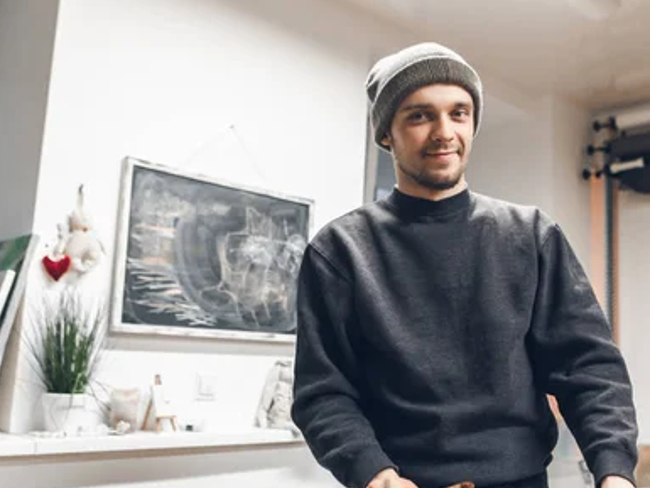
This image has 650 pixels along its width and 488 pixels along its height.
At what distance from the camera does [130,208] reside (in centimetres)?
185

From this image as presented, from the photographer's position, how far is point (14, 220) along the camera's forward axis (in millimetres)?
1802

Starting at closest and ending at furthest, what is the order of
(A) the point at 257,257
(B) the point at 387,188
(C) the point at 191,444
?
(C) the point at 191,444
(A) the point at 257,257
(B) the point at 387,188

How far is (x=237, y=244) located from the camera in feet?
6.78

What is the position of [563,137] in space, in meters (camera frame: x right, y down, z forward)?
(1.13, -0.50, 3.24)

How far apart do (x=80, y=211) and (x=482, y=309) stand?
1.16 m

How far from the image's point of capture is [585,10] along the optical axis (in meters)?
2.26

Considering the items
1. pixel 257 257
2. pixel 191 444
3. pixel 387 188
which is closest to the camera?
pixel 191 444

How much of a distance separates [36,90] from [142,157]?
1.01ft

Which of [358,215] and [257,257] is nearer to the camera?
[358,215]

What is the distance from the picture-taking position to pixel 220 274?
2024 millimetres

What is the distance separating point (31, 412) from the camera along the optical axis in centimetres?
167

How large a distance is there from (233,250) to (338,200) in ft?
1.55

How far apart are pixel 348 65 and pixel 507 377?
1.73 m

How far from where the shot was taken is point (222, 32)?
2.12m

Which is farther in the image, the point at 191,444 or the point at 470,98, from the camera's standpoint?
the point at 191,444

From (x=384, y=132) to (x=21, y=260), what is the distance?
101 centimetres

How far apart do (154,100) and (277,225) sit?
52 cm

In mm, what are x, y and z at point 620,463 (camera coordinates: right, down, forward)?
(359, 267, 829)

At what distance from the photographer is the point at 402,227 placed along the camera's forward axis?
1058 mm

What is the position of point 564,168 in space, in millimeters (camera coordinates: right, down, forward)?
(1127, -357, 3218)

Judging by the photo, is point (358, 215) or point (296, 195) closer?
point (358, 215)

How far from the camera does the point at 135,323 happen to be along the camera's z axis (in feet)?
6.00
